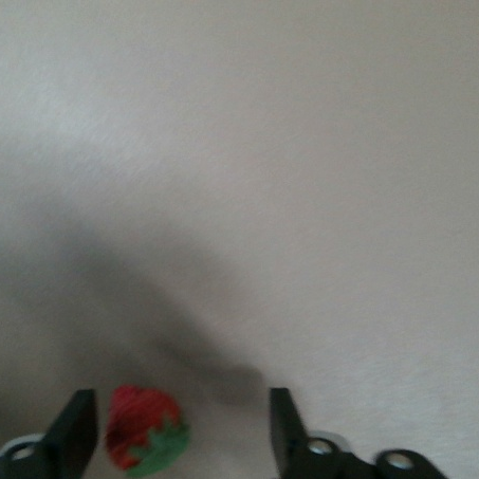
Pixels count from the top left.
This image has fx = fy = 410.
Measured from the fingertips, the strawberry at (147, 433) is 0.017 metres away.
